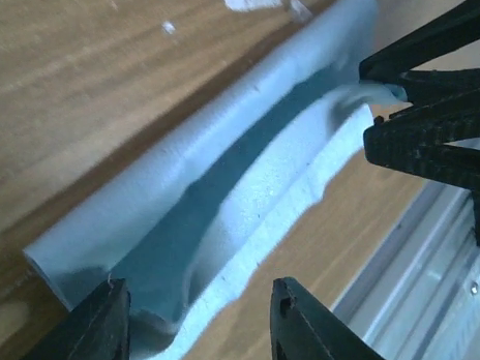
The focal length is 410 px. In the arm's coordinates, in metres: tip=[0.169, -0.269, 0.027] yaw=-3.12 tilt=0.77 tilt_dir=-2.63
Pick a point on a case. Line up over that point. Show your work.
Case: at (231, 185)
Spot straight below the gripper: (187, 297)
Offset right in the picture: about 0.017 m
Offset up in the picture: about 0.026 m
Picture right, in the arm's axes = (cos(yaw), sin(yaw)) = (cos(-3.12), sin(-3.12)) = (-1.000, -0.022)
Picture up, in the arm's axes = (-sin(yaw), cos(yaw)) = (0.022, -1.000)
Move = offset right * picture right + offset up * picture up = 0.017 * (-1.000, -0.022) + 0.026 * (0.022, -1.000) = (-0.016, -0.026) m
Goal = tip + move = (0.169, -0.269) + (-0.016, -0.026) = (0.153, -0.295) m
Distance to move = sqrt((-0.016)^2 + (-0.026)^2) = 0.031 m
Already lined up (within 0.02 m)? 0.031 >= 0.02, so no
